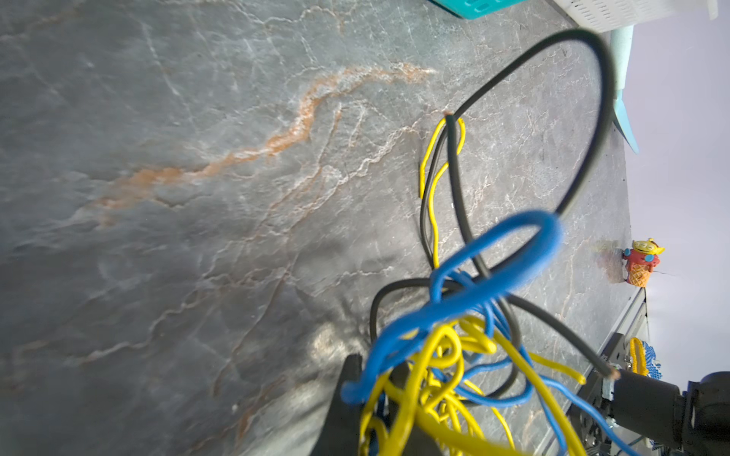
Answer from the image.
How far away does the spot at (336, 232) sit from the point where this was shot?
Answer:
12.1 centimeters.
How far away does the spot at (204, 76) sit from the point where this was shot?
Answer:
9.3 centimeters.
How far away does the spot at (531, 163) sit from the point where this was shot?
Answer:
23.9 centimeters.
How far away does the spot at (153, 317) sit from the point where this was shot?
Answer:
8.3 centimeters.
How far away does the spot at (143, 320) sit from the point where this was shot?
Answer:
8.1 centimeters.
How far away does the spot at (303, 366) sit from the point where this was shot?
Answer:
11.0 centimeters.
